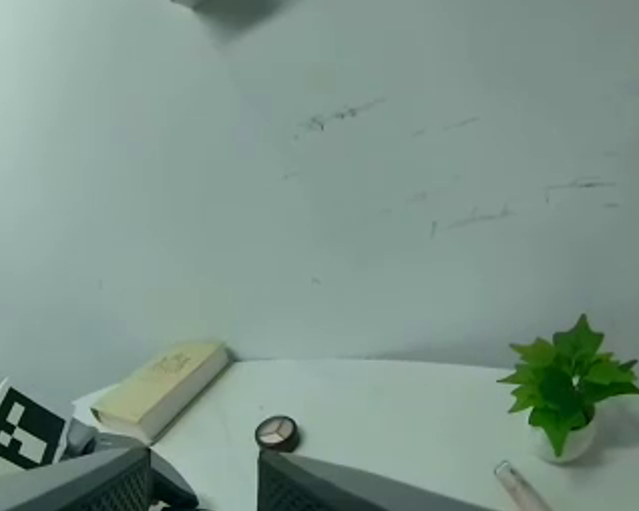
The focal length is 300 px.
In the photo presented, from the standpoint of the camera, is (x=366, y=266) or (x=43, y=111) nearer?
(x=366, y=266)

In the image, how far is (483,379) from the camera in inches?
13.46

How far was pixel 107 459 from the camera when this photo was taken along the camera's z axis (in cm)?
6.0

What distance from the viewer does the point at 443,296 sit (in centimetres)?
39.3

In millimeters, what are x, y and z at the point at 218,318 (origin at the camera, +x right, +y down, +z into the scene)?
(-173, 109, 503)

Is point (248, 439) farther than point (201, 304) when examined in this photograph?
No

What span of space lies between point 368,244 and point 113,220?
1.527ft

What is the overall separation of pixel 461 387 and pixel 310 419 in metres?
0.178

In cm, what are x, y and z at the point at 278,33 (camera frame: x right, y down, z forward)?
(-3.2, -27.2, 34.7)

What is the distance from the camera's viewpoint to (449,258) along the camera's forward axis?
38.0 cm

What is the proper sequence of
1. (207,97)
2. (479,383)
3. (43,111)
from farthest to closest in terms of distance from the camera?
(43,111)
(207,97)
(479,383)

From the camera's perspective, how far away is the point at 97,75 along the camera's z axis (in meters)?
0.413

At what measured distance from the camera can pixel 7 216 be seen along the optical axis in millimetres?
626

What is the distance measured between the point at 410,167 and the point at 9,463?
449 mm

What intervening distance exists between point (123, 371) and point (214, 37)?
78.0 centimetres

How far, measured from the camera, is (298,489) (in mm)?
69

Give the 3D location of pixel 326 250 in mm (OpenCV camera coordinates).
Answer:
(9, -7, 418)

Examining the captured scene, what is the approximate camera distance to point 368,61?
33.9 cm

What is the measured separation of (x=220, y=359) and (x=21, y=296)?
0.941 m

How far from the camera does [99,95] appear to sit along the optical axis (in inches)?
16.72

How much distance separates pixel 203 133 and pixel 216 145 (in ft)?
0.086

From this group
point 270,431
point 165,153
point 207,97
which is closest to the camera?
point 270,431

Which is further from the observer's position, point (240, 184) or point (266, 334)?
point (266, 334)
